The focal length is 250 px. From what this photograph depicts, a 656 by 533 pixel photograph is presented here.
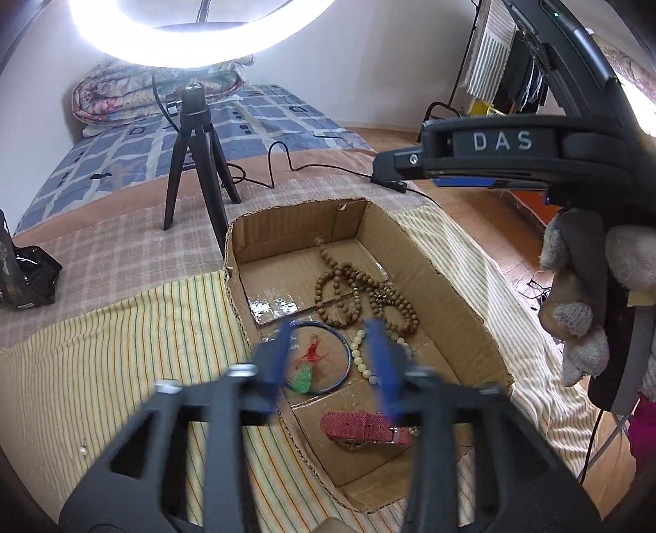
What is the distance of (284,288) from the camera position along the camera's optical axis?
253 mm

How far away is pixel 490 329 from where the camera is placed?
261 millimetres

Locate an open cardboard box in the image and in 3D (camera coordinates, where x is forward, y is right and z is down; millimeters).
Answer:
[425, 290], at (242, 98, 33)

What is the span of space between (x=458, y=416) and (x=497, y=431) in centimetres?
1.6

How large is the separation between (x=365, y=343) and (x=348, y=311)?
3.6 centimetres

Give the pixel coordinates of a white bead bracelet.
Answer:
(358, 356)

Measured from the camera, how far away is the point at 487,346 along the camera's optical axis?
0.595ft

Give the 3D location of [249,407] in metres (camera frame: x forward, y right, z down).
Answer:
(0.066, -0.025, 0.047)

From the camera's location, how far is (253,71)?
1107 millimetres

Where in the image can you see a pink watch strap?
(361, 426)

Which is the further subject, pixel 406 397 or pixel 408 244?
pixel 408 244

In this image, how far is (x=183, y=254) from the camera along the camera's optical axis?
0.271 metres

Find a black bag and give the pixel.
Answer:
(28, 274)

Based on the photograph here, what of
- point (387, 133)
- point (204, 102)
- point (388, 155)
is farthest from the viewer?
point (387, 133)

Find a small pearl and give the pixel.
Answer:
(83, 452)

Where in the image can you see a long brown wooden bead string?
(373, 281)

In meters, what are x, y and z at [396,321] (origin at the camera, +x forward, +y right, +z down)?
(0.249, 0.069, 0.065)

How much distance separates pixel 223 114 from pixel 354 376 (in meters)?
0.855

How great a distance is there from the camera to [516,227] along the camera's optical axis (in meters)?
1.144

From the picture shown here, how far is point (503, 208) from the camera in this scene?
126.7 centimetres

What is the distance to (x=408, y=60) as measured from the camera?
1.369 m

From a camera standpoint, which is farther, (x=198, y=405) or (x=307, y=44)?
(x=307, y=44)

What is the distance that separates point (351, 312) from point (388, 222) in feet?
0.347
